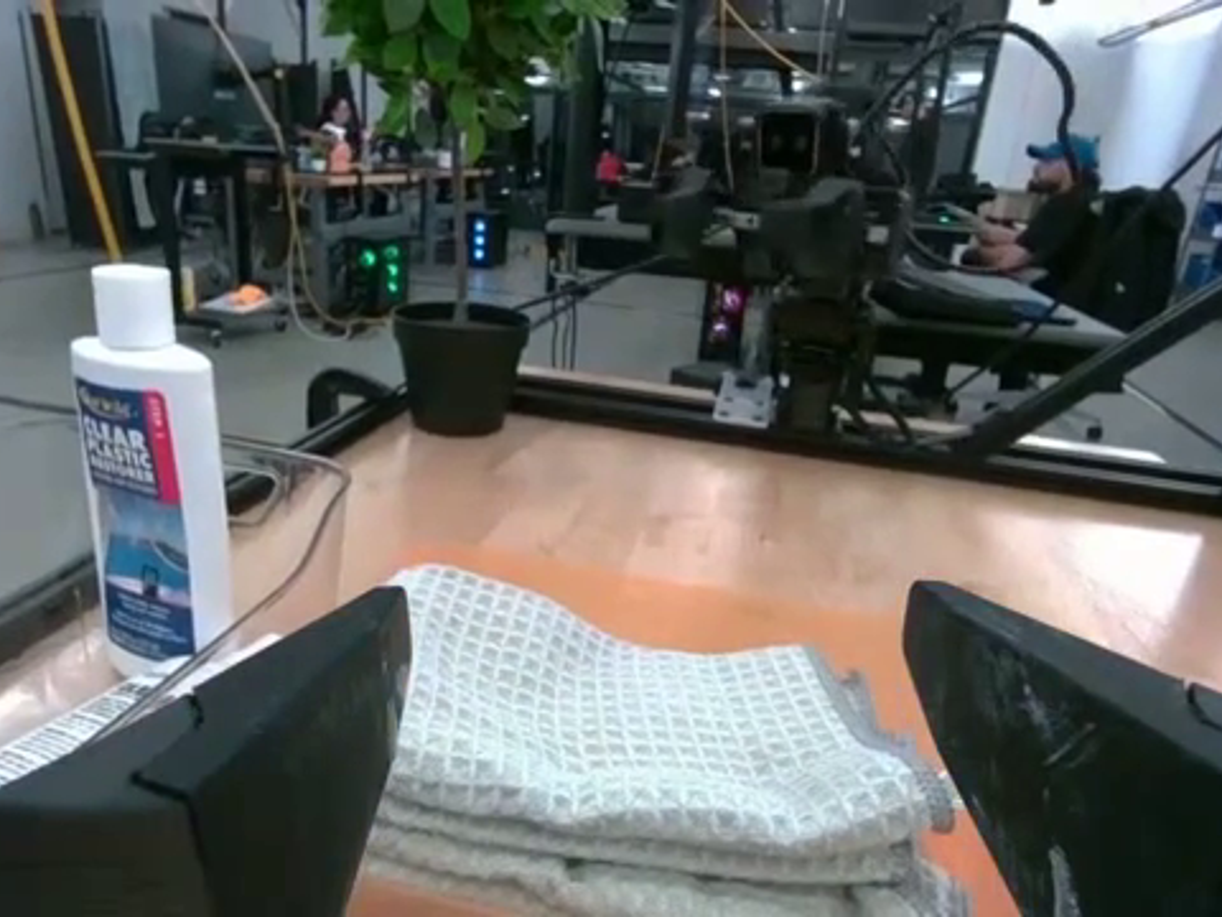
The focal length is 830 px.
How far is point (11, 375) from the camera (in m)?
3.499
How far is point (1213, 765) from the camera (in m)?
0.061
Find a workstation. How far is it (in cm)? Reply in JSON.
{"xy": [698, 627], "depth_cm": 36.3}
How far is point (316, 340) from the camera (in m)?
4.465
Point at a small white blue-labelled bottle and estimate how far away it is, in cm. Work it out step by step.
Pixel: (143, 380)
Edges: (88, 473), (219, 459)
Size in the image = sqrt((219 - 88)**2 + (473 - 459)**2) = 132 px
Actual size ~ 5.2 cm
Depth = focal length * actual size / size in the image = 830 * 5.2 / 132 = 32.7 cm
